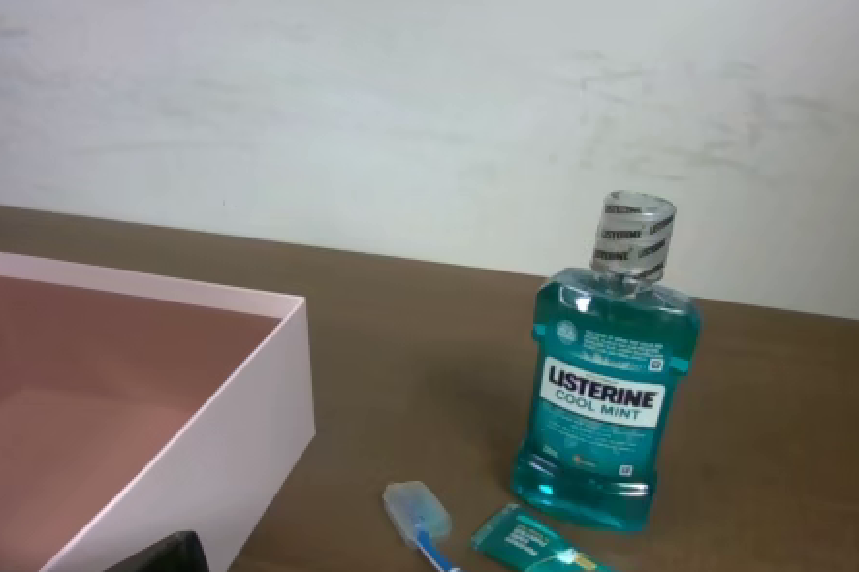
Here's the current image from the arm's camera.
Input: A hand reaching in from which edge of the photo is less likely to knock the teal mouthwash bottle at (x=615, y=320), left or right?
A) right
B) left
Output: B) left
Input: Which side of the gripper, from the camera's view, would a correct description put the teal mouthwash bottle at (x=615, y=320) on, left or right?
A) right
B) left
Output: A) right
